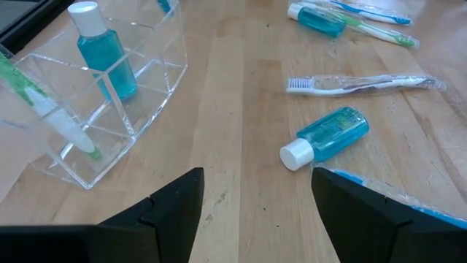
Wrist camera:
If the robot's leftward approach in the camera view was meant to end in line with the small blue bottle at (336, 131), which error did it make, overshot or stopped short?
overshot
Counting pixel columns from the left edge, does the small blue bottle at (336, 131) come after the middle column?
yes
